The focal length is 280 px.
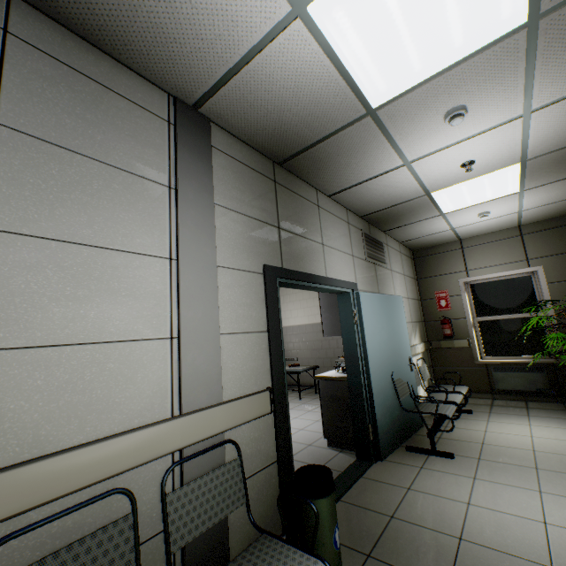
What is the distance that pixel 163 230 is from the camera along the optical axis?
1768mm

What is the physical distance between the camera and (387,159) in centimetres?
297

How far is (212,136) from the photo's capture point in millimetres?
2254

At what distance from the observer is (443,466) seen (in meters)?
3.14

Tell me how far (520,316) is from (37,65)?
7349 mm

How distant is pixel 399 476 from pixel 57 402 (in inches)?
128

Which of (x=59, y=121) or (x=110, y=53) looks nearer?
(x=59, y=121)

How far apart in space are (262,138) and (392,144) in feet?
4.18

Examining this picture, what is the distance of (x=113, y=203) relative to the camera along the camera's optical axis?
1.56 metres

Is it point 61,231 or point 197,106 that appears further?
point 197,106

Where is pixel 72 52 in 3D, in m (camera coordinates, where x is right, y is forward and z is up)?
(-1.14, 1.53, 1.25)

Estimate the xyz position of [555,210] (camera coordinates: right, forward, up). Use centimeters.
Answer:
(473, 490, 125)

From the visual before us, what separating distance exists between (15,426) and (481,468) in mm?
3985

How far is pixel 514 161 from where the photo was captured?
321 centimetres

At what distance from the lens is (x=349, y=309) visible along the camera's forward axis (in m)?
3.69

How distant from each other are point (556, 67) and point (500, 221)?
379 centimetres

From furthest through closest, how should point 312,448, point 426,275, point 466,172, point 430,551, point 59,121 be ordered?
point 426,275, point 312,448, point 466,172, point 430,551, point 59,121

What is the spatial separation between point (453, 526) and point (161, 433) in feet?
7.80

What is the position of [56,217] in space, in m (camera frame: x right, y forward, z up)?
(-1.08, 1.34, 0.31)

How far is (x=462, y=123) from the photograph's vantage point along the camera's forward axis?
252cm

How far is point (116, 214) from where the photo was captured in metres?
1.56

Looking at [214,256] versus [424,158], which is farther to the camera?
[424,158]

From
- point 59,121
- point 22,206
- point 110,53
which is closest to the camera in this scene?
point 22,206
